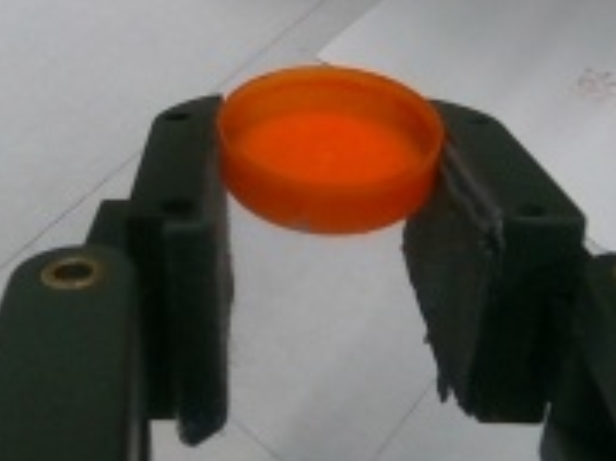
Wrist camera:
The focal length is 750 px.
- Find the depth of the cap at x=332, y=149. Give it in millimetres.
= 110
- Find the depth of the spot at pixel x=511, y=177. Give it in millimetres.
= 95
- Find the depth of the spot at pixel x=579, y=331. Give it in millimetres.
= 81
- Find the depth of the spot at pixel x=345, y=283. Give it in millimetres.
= 171
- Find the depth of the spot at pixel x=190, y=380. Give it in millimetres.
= 87
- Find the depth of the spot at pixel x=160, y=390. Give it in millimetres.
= 87
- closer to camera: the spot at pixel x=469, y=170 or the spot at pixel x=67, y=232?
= spot at pixel x=469, y=170
